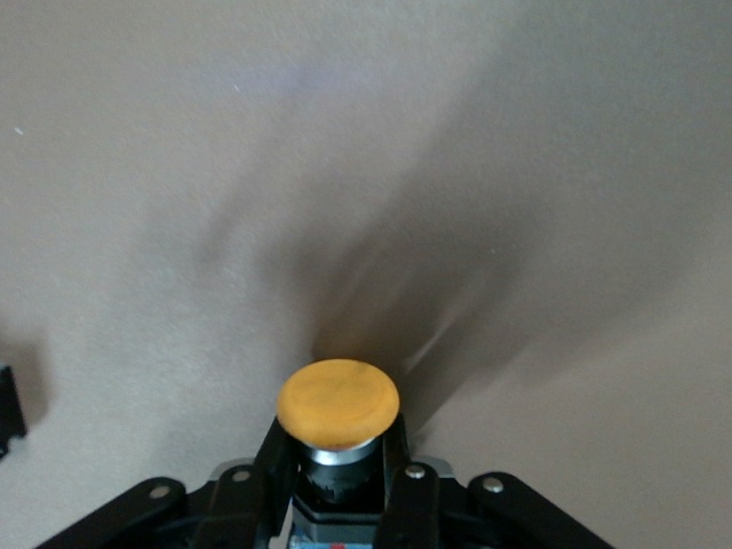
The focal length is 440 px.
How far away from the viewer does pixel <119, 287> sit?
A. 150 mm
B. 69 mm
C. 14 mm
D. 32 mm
A
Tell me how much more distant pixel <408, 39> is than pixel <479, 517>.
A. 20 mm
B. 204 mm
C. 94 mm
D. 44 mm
A
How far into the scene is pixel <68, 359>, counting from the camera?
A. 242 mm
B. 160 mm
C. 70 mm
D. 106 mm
B
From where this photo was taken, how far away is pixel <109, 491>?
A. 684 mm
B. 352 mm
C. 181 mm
C
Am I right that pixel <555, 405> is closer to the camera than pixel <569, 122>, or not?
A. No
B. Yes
A
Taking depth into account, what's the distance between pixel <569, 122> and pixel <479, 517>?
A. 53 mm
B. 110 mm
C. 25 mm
B
